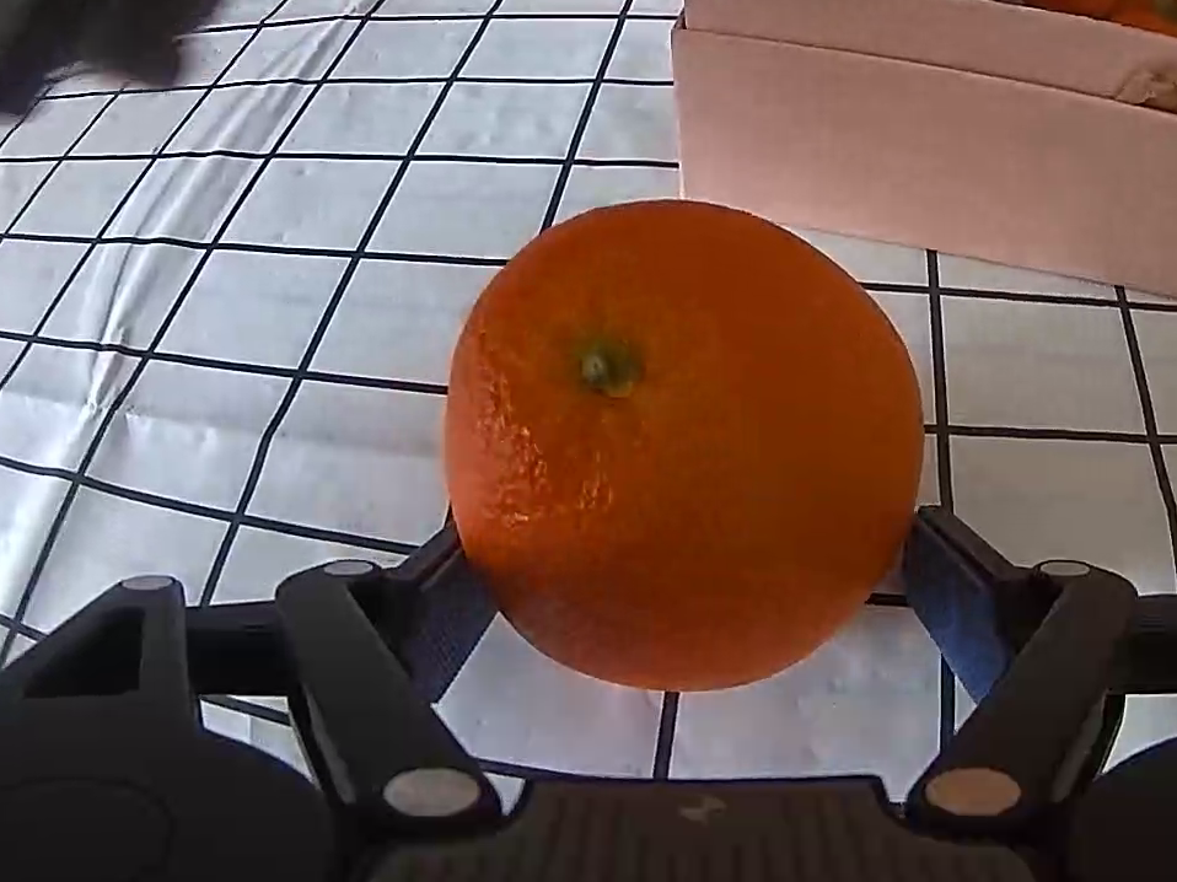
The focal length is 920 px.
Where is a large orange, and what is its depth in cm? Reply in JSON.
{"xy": [689, 435], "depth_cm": 9.5}
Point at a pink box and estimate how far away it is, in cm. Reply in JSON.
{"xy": [997, 130], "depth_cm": 18.8}
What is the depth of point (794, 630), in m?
0.10
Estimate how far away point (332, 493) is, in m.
0.18
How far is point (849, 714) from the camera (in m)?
0.14
